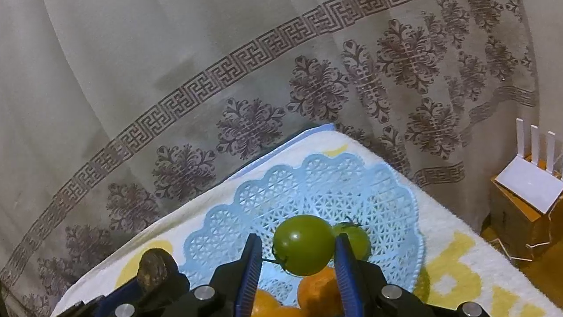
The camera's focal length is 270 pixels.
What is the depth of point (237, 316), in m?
0.075
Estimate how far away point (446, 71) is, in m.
0.519
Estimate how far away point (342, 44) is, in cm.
37.3
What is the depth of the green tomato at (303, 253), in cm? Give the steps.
Physical size ≈ 2.9 cm
Edges: (303, 214), (303, 276)
Apparent size = 276 - 214 = 62 px
Distance = focal length × physical size / apparent size = 270 × 2.9 / 62 = 12.6 cm
